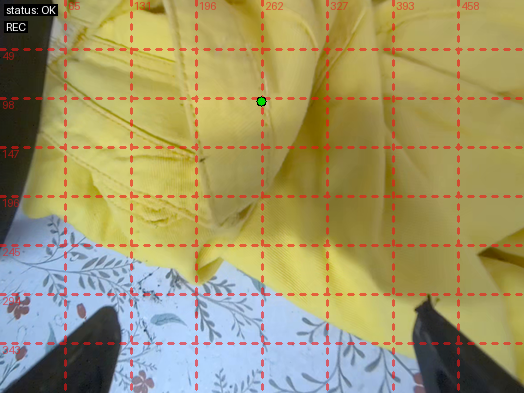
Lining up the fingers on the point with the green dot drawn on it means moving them 0.004 m to the left and 0.049 m up.
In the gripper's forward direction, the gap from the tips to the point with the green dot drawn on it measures 0.063 m.
